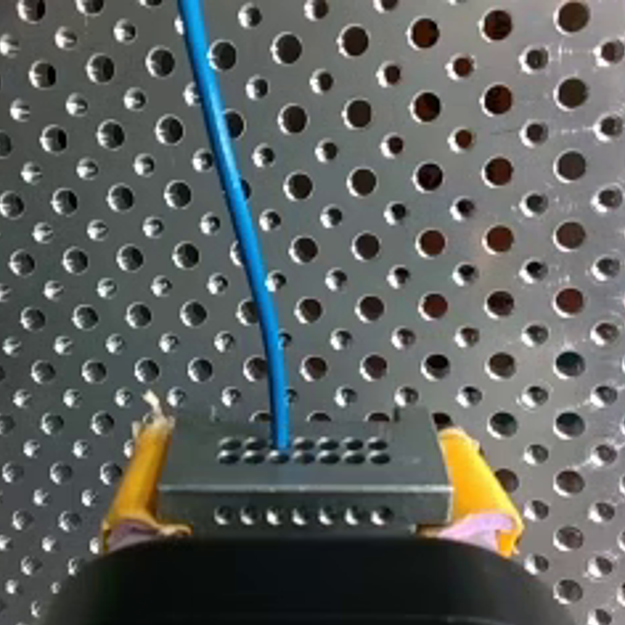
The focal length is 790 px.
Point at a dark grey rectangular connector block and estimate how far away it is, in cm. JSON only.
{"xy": [356, 483], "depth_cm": 10.4}
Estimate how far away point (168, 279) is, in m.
0.267
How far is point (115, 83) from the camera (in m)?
0.251
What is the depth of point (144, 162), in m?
0.260
